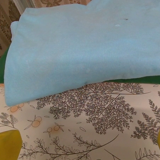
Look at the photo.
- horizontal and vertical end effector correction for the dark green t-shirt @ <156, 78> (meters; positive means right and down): [0.085, -0.004]
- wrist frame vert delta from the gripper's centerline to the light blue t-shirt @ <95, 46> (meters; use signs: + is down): -0.043
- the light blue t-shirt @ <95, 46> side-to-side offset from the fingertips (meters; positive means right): 0.009
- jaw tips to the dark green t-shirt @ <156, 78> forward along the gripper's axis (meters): 0.089
